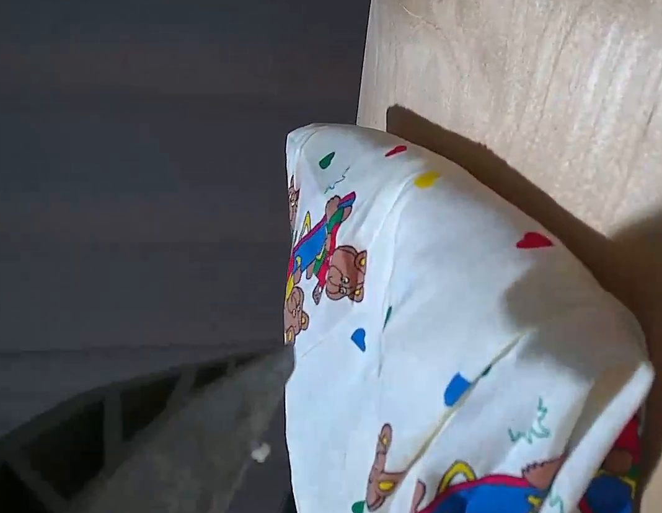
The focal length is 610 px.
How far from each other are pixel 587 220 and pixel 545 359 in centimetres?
4.7

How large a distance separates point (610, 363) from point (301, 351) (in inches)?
6.55

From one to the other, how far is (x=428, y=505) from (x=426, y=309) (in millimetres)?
47

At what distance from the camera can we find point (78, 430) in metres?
0.083

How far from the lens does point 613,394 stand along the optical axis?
0.109 meters

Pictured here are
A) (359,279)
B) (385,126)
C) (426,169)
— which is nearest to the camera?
(426,169)

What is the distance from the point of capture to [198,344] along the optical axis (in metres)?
1.161

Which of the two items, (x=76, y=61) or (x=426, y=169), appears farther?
(x=76, y=61)

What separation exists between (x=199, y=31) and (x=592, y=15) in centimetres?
79.5

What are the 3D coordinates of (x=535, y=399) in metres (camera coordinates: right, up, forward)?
(0.039, -0.029, 0.116)

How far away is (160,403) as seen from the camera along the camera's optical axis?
93 millimetres

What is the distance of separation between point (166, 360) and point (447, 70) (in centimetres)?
103.2

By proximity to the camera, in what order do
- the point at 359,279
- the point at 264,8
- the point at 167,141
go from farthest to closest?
the point at 167,141 → the point at 264,8 → the point at 359,279

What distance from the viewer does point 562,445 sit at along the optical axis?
116mm

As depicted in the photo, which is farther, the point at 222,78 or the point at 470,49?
the point at 222,78

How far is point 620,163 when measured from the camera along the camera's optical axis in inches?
5.04

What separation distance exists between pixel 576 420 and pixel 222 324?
1.066 metres

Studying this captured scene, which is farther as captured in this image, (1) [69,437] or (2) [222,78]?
(2) [222,78]

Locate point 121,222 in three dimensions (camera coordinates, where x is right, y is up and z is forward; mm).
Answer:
(-328, 51, 1005)

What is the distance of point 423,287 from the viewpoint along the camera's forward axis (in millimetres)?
161

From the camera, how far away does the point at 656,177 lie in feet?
0.381

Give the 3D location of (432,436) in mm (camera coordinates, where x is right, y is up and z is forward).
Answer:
(23, -43, 143)

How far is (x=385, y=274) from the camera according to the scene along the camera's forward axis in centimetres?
20.3
